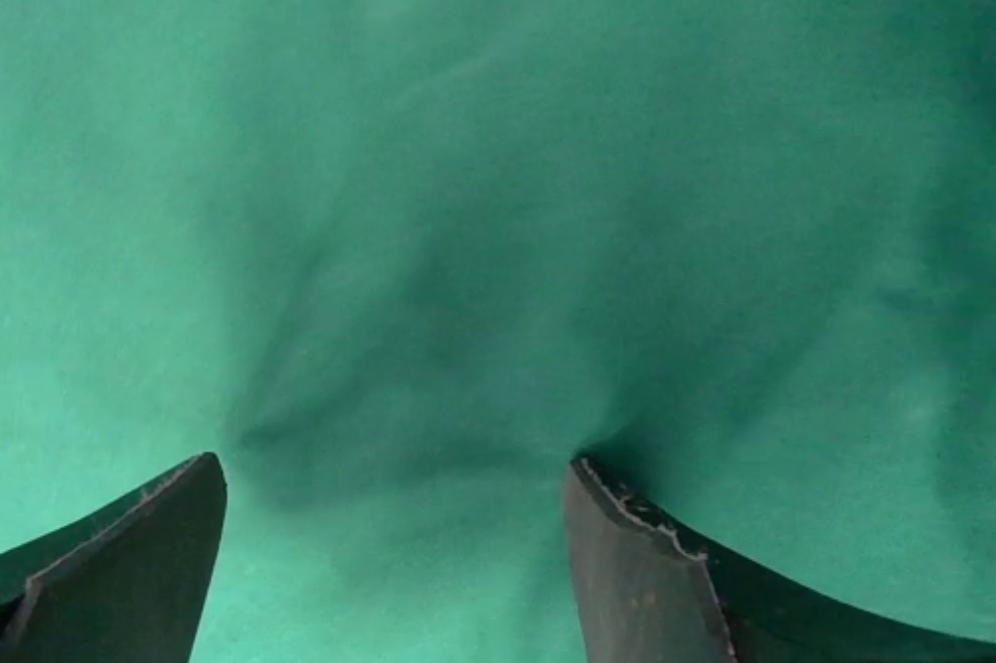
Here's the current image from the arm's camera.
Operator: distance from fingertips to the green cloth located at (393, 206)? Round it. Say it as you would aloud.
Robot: two inches
